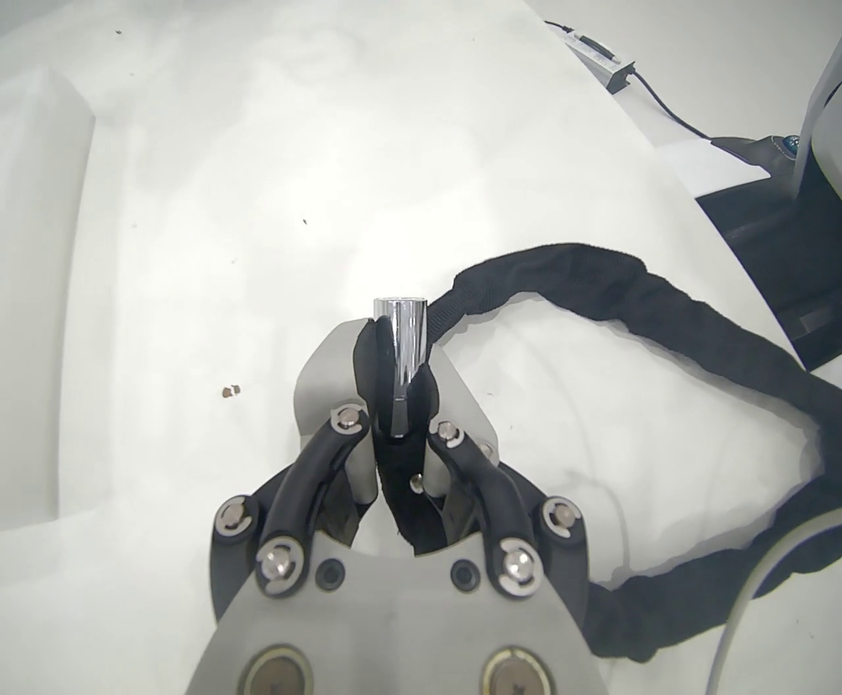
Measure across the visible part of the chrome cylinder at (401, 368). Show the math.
Real span ≈ 4.9 cm
Opposite edges: (400, 298), (402, 436)
Apparent span = sqrt((402 - 400)^2 + (436 - 298)^2) = 138 px
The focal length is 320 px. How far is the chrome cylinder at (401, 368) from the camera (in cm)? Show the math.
Distance from the camera = focal length * real span / apparent span = 320 * 4.9 / 138 = 11.4 cm
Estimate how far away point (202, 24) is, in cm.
25.7
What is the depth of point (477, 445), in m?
0.086
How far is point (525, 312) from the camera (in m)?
0.164
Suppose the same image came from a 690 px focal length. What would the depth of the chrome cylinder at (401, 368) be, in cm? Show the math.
Distance from the camera = focal length * real span / apparent span = 690 * 4.9 / 138 = 24.5 cm
